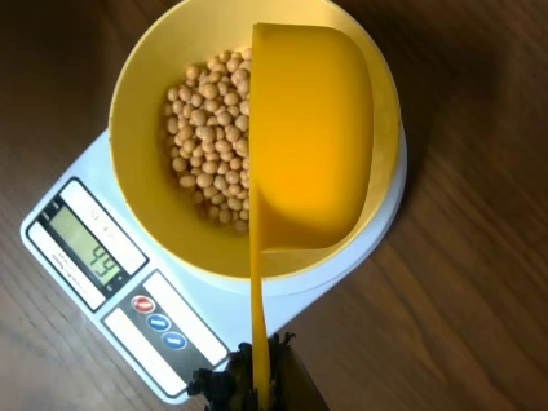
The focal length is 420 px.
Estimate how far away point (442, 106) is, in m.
0.23
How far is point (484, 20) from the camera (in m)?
0.23
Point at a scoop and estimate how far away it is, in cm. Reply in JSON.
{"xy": [310, 97], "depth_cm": 10.1}
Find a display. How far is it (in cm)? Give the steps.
Position in the image: (66, 225)
Endpoints: (56, 214), (112, 276)
Size in the image = √((112 - 56)² + (276 - 214)²) = 84 px
Real size ≈ 5.1 cm
Distance from the camera = focal length · real size / size in the image = 420 · 5.1 / 84 = 25.5 cm
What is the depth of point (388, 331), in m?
0.26
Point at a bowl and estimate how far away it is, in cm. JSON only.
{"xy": [204, 27], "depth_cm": 17.9}
